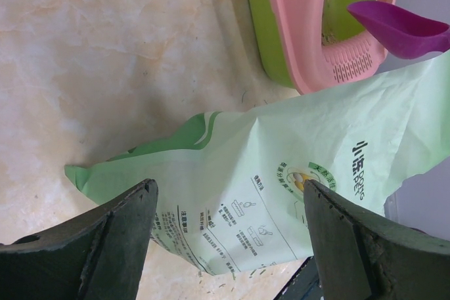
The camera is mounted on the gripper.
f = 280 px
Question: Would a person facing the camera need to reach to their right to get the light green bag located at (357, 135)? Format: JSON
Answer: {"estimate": "no"}

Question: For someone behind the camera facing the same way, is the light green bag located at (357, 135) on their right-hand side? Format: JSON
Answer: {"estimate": "yes"}

